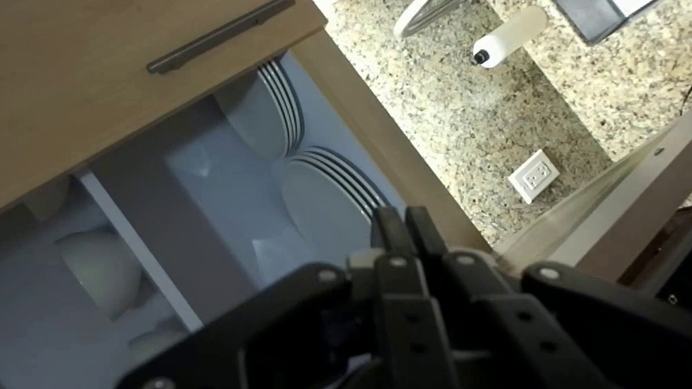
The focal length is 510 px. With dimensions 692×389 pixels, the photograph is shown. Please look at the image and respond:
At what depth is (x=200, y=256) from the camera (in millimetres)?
840

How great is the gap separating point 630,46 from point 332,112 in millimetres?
685

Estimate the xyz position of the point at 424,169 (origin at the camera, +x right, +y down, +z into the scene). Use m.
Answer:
(0.106, -0.034, 0.701)

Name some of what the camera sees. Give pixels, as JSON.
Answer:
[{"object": "door", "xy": [654, 200]}]

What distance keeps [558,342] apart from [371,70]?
3.322 ft

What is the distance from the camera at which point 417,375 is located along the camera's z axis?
8.1 cm

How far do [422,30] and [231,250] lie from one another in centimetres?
63.5

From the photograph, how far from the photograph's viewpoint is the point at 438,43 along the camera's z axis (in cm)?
112.5

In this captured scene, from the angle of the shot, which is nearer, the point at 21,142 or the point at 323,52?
the point at 21,142

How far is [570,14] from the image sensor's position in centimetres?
109.8

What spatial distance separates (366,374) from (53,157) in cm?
55.5

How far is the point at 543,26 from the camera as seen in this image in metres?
1.129

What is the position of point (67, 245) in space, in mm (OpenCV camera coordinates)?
(-370, 68, 651)

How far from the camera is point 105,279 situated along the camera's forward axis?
25.95 inches

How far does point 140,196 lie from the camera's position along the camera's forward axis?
2.716 ft

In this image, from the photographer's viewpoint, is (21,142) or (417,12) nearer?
(21,142)

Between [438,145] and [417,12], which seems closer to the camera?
[417,12]

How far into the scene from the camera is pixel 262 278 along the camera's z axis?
866 mm
